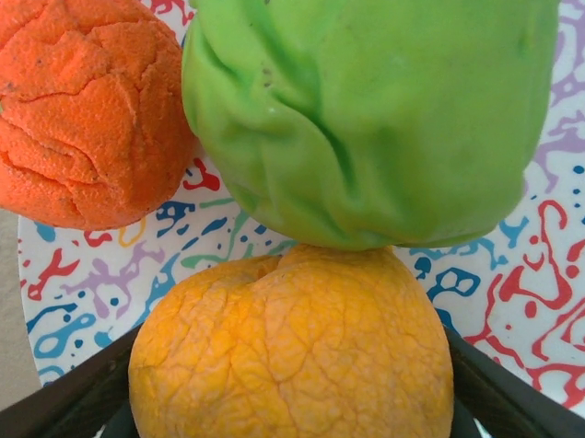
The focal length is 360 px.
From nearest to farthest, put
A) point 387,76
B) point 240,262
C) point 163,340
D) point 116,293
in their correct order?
point 387,76 < point 163,340 < point 240,262 < point 116,293

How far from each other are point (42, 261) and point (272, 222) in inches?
4.06

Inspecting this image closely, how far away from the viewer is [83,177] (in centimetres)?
7.2

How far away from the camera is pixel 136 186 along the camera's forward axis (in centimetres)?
8.1

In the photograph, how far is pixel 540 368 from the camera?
0.099 m

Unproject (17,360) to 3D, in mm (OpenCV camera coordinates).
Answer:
(-106, 55, 139)

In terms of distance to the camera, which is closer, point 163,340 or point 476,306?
point 163,340

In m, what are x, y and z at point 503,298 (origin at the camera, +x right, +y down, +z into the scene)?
(0.059, 0.022, 0.101)

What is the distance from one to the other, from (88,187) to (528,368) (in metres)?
0.120

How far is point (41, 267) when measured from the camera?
0.124 m

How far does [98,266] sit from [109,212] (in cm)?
5.4

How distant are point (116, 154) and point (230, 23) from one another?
39 millimetres

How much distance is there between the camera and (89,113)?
2.74 inches

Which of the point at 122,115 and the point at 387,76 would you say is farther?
the point at 122,115

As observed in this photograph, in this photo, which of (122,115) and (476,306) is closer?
(122,115)

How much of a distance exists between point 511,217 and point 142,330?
0.324ft

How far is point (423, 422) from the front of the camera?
65mm

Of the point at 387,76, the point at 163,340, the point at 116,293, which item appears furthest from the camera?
the point at 116,293

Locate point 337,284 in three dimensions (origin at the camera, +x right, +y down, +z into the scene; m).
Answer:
(0.009, 0.013, 0.070)

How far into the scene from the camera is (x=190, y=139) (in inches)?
3.69

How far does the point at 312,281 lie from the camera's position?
7.1 centimetres

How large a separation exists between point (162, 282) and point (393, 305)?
0.081 metres

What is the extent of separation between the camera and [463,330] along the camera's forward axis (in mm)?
103
